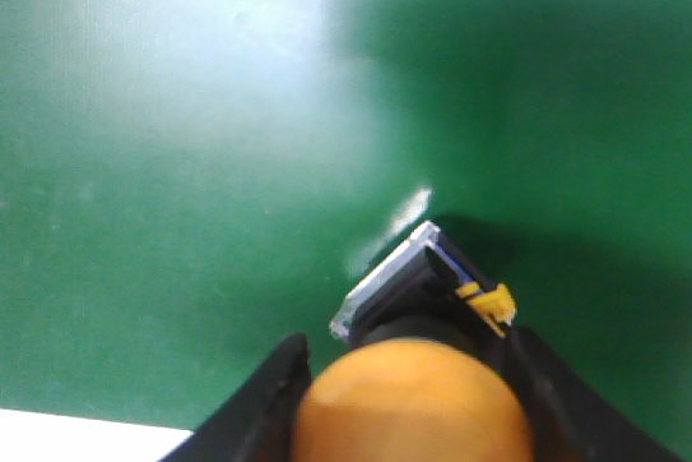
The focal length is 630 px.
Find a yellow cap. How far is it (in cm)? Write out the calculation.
Pixel: (414, 435)
Opposite edges: (295, 433), (529, 433)
Size in pixels = 529 - 295 = 234 px
Physical size ≈ 3.4 cm
Distance = focal length · physical size / size in pixels = 630 · 3.4 / 234 = 9.2 cm
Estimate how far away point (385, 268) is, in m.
0.149
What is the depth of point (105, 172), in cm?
16.6
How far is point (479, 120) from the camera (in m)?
0.162
